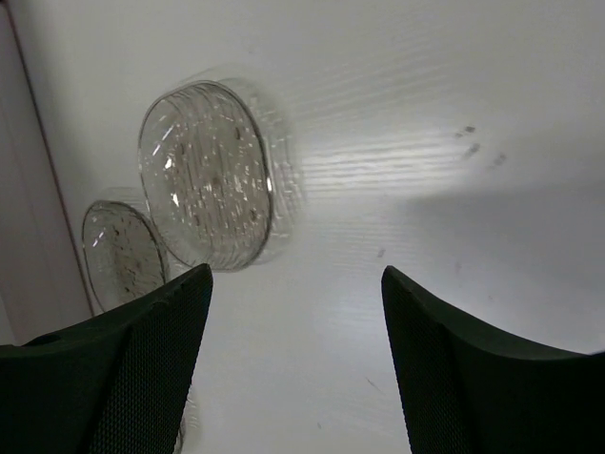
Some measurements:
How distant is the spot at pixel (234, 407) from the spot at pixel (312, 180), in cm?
approximately 23.9cm
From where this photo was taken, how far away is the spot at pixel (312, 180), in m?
approximately 0.253m
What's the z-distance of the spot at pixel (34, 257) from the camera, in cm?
approximately 41.9cm
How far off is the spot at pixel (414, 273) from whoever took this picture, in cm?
approximately 22.6cm
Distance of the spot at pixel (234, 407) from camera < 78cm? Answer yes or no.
yes
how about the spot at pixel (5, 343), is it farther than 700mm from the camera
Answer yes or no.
no
